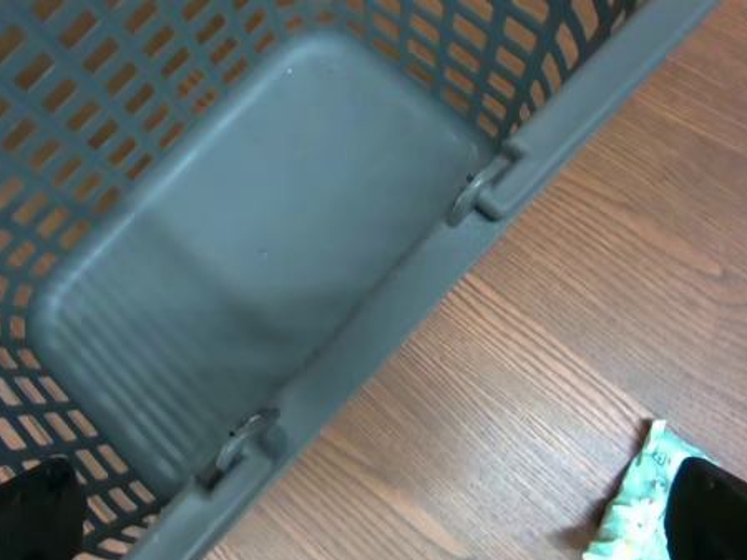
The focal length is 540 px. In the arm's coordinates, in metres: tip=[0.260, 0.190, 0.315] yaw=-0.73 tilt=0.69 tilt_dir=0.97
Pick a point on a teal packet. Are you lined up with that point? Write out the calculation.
Teal packet: at (624, 555)
Where the gripper would land if it went straight down: (393, 444)
Offset right in the picture ≈ 0.155 m
Offset up in the picture ≈ -0.071 m
Picture right, in the arm's axes = (cos(yaw), sin(yaw)) = (cos(-0.73), sin(-0.73)) = (0.745, -0.667)
Picture up, in the arm's axes = (-sin(yaw), cos(yaw)) = (0.667, 0.745)
Move = offset right * picture right + offset up * picture up = 0.155 * (0.745, -0.667) + (-0.071) * (0.667, 0.745) = (0.068, -0.156) m
Goal = tip + move = (0.260, 0.190) + (0.068, -0.156) = (0.328, 0.034) m
Length of the move = sqrt(0.068^2 + (-0.156)^2) = 0.170 m
Lined up (within 0.02 m)? 0.170 >= 0.02, so no
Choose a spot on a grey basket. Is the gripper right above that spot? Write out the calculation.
Grey basket: at (165, 196)
Where the gripper would land if it went straight down: (393, 444)
Offset right in the picture ≈ -0.188 m
Offset up in the picture ≈ 0.197 m
Picture right, in the arm's axes = (cos(yaw), sin(yaw)) = (cos(-0.73), sin(-0.73)) = (0.745, -0.667)
Picture up, in the arm's axes = (-sin(yaw), cos(yaw)) = (0.667, 0.745)
Move = offset right * picture right + offset up * picture up = -0.188 * (0.745, -0.667) + 0.197 * (0.667, 0.745) = (-0.009, 0.272) m
Goal = tip + move = (0.260, 0.190) + (-0.009, 0.272) = (0.251, 0.462) m
Length of the move = sqrt((-0.009)^2 + 0.272^2) = 0.272 m
Lined up (within 0.02 m)? 0.272 >= 0.02, so no
